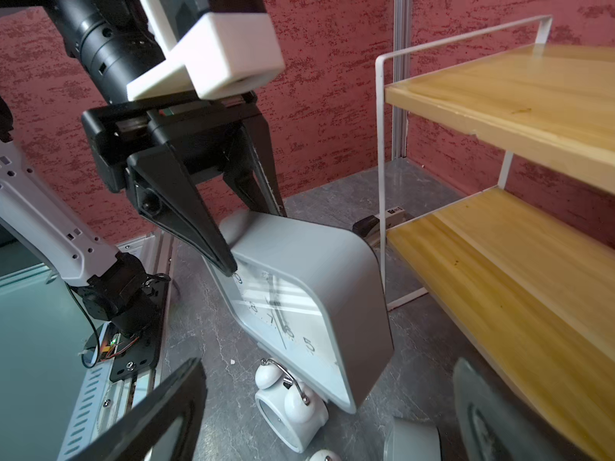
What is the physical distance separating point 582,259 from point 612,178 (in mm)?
235

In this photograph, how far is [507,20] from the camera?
1.429ft

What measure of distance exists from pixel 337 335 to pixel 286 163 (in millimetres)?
705

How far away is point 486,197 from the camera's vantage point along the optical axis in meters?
0.36

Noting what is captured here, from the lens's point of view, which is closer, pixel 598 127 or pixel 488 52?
pixel 598 127

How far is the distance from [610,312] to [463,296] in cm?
12.0

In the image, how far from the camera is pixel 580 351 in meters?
0.20

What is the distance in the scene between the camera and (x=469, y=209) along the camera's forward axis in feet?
1.15

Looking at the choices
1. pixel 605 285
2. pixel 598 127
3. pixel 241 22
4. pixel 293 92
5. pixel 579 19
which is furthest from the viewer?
pixel 293 92

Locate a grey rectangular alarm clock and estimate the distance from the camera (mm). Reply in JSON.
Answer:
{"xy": [312, 287], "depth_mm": 114}

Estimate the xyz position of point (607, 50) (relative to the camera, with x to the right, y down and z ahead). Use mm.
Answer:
(266, -148, 207)

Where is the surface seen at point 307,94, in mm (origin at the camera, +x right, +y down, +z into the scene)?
(3, -343, 696)

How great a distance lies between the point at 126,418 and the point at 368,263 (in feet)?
0.33

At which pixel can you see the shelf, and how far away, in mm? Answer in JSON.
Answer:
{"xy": [560, 120], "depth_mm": 132}

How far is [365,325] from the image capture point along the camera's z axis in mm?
132

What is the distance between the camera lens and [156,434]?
0.08 meters

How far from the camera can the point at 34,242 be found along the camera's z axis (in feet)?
1.19

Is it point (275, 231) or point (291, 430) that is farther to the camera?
point (291, 430)

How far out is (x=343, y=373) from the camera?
0.13 meters
